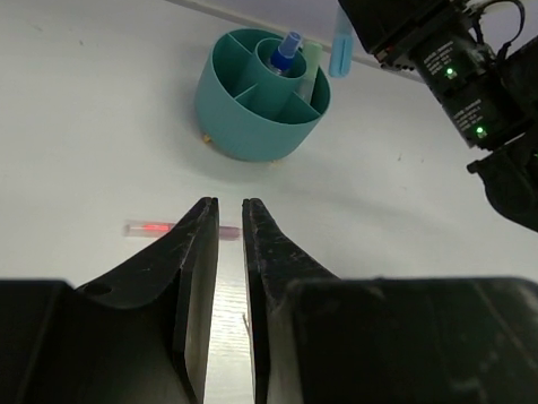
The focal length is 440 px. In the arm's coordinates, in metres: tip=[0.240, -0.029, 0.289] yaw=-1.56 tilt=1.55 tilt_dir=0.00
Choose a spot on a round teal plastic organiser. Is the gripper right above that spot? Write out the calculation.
Round teal plastic organiser: at (251, 93)
Spot straight below the gripper: (120, 376)
Error right in the image ≈ 0.087 m
Error up in the image ≈ 0.278 m
Image right, in the arm's axes = (cos(yaw), sin(yaw)) = (cos(-1.56), sin(-1.56)) = (0.011, -1.000)
Image up, in the arm's axes = (-sin(yaw), cos(yaw)) = (1.000, 0.011)
Move = error right × image right + error up × image up = 0.087 × (0.011, -1.000) + 0.278 × (1.000, 0.011) = (0.279, -0.084) m
New position = tip + move = (0.240, -0.029) + (0.279, -0.084) = (0.519, -0.113) m
Length of the move = √(0.279² + (-0.084)²) = 0.291 m
Lined up (within 0.02 m)? 0.291 ≥ 0.02, so no
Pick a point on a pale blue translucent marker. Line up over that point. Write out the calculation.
Pale blue translucent marker: at (341, 45)
Spot straight below the gripper: (120, 376)
Error right in the image ≈ 0.165 m
Error up in the image ≈ 0.308 m
Image right, in the arm's axes = (cos(yaw), sin(yaw)) = (cos(-1.56), sin(-1.56)) = (0.011, -1.000)
Image up, in the arm's axes = (-sin(yaw), cos(yaw)) = (1.000, 0.011)
Move = error right × image right + error up × image up = 0.165 × (0.011, -1.000) + 0.308 × (1.000, 0.011) = (0.310, -0.162) m
New position = tip + move = (0.240, -0.029) + (0.310, -0.162) = (0.550, -0.191) m
Length of the move = √(0.310² + (-0.162)²) = 0.350 m
Lined up to begin with (within 0.02 m)? 0.350 ≥ 0.02, so no
